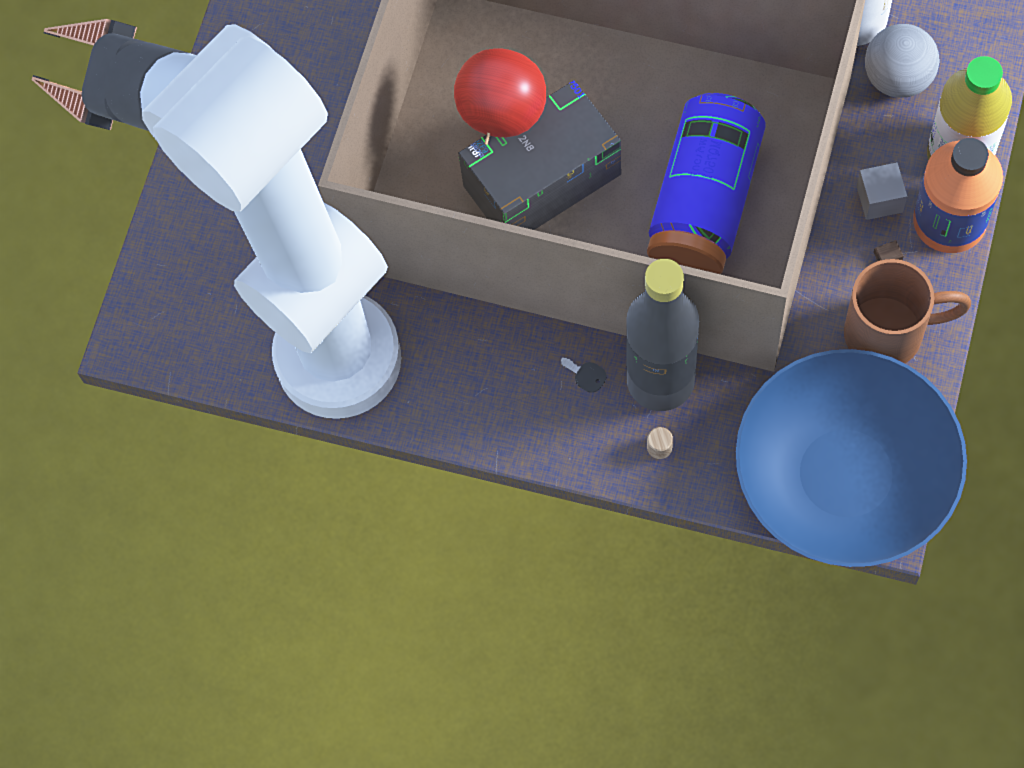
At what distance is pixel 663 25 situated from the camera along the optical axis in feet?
6.858

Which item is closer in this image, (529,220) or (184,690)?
(529,220)

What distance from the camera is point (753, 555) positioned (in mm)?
2803

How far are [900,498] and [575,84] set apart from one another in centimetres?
46.4

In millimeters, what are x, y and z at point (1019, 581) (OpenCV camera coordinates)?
(620, 241, 2775)

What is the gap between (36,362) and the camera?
9.645 ft

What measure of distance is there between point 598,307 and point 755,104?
267mm

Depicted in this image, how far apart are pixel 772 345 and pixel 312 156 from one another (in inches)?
18.46

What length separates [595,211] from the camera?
6.755ft

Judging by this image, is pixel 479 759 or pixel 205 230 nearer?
pixel 205 230

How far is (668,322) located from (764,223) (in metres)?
0.254

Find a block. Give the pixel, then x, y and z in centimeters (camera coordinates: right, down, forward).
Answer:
(881, 191), at (32.8, -17.1, 201.8)

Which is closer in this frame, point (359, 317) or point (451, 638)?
point (359, 317)

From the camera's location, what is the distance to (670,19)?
2.077m

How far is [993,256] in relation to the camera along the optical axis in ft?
9.599

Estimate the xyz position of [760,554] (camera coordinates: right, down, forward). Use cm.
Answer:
(30.7, 21.0, 280.3)

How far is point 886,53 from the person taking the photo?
6.677 feet

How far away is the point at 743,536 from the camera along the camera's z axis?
1958 mm
